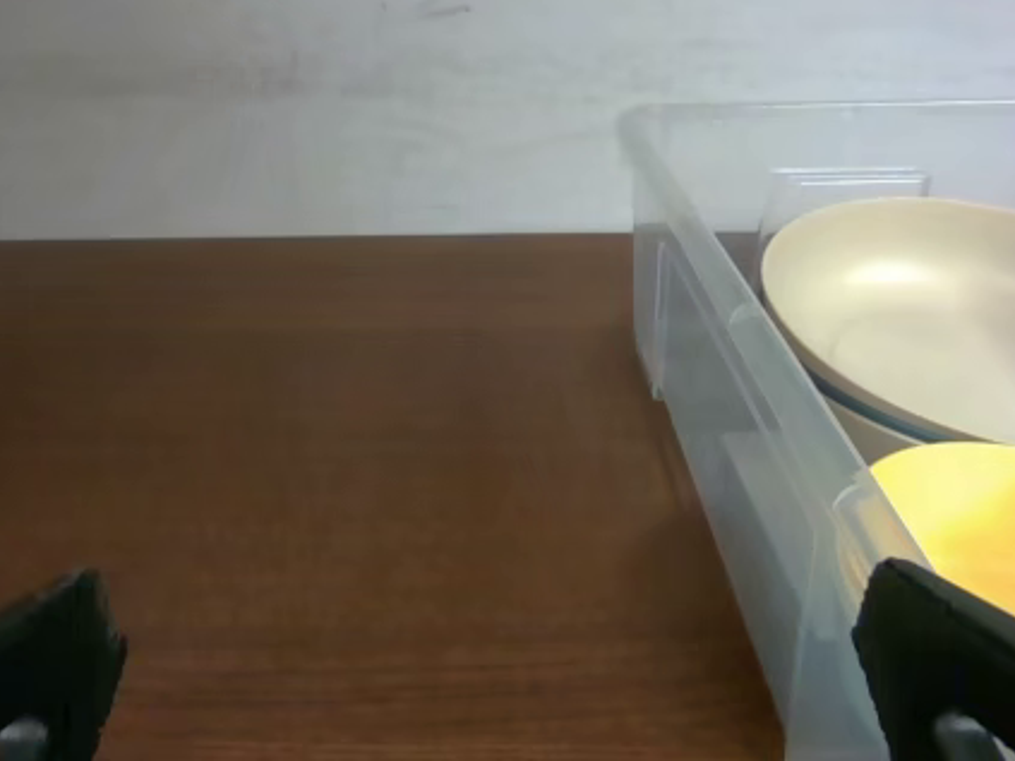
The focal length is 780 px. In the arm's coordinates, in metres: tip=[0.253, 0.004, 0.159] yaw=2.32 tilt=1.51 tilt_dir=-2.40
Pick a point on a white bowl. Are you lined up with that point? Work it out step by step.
White bowl: at (987, 327)
Where the gripper would land if it went straight down: below the image
Offset right in the image ~ 0.261 m
Offset up in the image ~ 0.294 m
Image right, in the arm's axes = (cos(yaw), sin(yaw)) = (cos(2.32), sin(2.32)) = (-0.681, 0.732)
Image up, in the arm's axes = (-sin(yaw), cos(yaw)) = (-0.732, -0.681)
Move = offset right * image right + offset up * image up = 0.261 * (-0.681, 0.732) + 0.294 * (-0.732, -0.681) = (-0.393, -0.009) m
New position = tip + move = (0.253, 0.004) + (-0.393, -0.009) = (-0.140, -0.005) m
Distance to move = sqrt((-0.393)**2 + (-0.009)**2) = 0.393 m
Lined up (within 0.02 m)? 0.393 >= 0.02, so no
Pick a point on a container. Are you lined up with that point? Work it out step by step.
Container: at (742, 164)
Where the gripper would land if it went straight down: below the image
Offset right in the image ~ 0.141 m
Offset up in the image ~ 0.369 m
Image right, in the arm's axes = (cos(yaw), sin(yaw)) = (cos(2.32), sin(2.32)) = (-0.681, 0.732)
Image up, in the arm's axes = (-sin(yaw), cos(yaw)) = (-0.732, -0.681)
Move = offset right * image right + offset up * image up = 0.141 * (-0.681, 0.732) + 0.369 * (-0.732, -0.681) = (-0.366, -0.148) m
New position = tip + move = (0.253, 0.004) + (-0.366, -0.148) = (-0.113, -0.144) m
Distance to move = sqrt((-0.366)**2 + (-0.148)**2) = 0.395 m
Lined up (within 0.02 m)? 0.395 >= 0.02, so no
